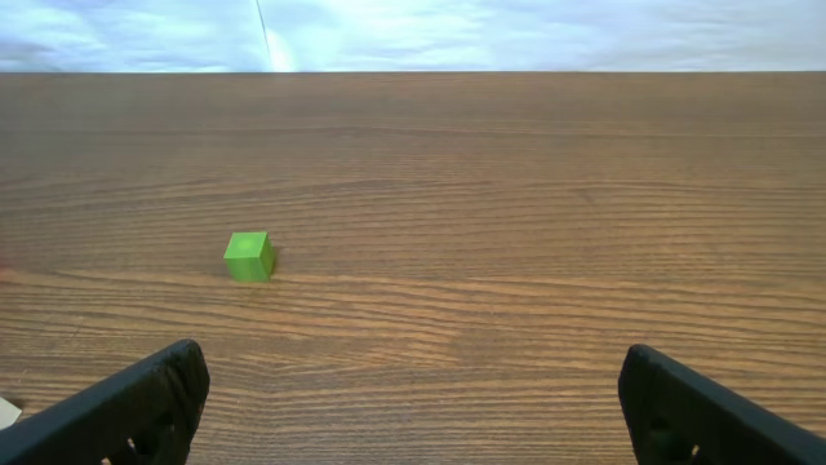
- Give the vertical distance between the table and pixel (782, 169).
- It's 0.0 inches up.
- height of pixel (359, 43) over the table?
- Its height is 1.5 inches.
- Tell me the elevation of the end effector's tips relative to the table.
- The drop is 5.9 inches.
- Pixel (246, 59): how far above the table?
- It's 0.6 inches up.
